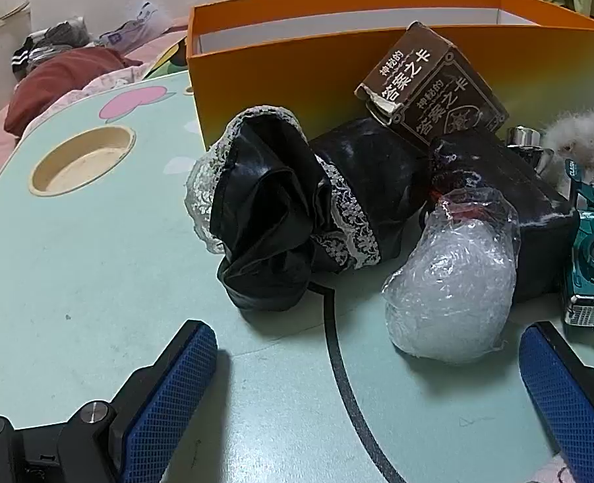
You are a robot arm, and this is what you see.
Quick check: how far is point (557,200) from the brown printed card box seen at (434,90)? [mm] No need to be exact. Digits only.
58

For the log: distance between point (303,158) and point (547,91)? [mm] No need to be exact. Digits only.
154

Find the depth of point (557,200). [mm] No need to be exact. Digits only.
104

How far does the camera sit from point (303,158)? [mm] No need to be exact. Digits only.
106

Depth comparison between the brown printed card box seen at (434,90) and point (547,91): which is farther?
point (547,91)

